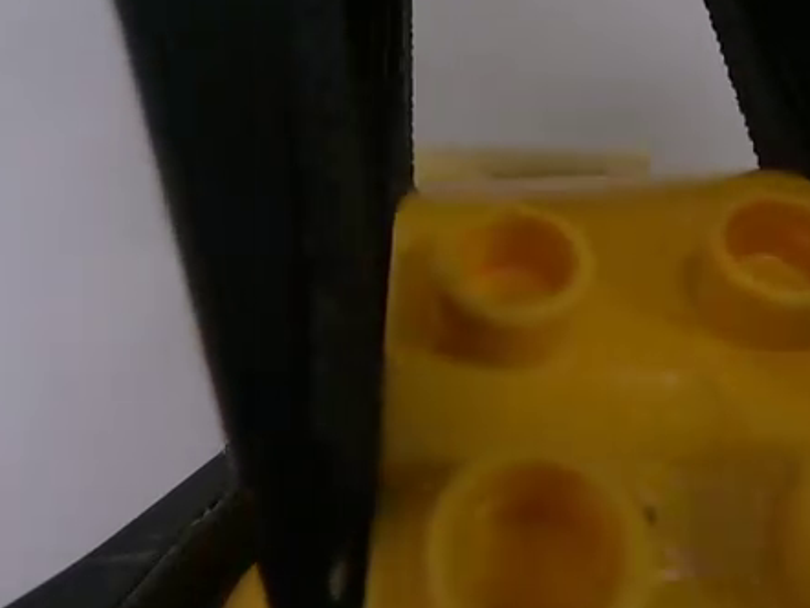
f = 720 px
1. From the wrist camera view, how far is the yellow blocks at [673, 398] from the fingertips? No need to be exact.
Distance from the claw tips to the yellow blocks at [673, 398] is estimated at 5 centimeters.
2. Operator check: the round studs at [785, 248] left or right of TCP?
To grasp the round studs at [785, 248], the jaws have to slide right.
